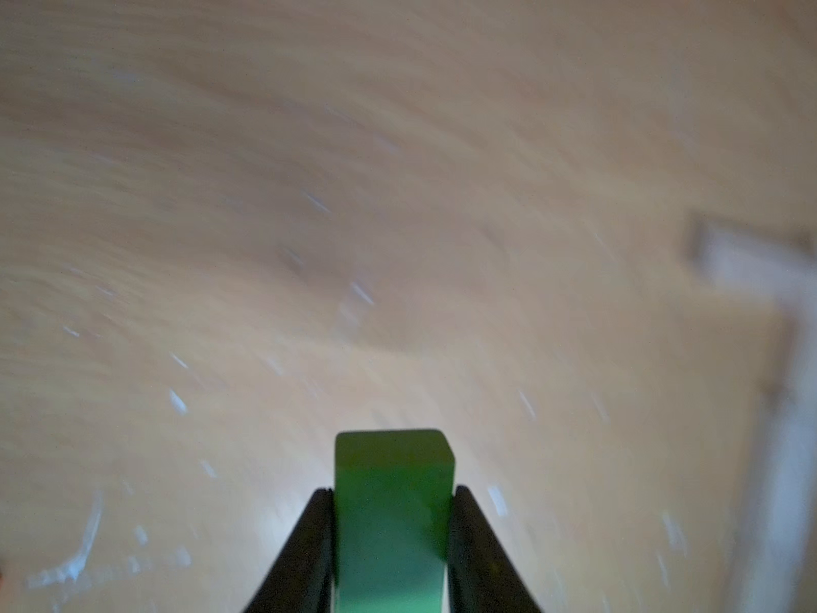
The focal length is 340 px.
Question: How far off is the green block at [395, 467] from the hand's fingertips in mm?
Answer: 23 millimeters

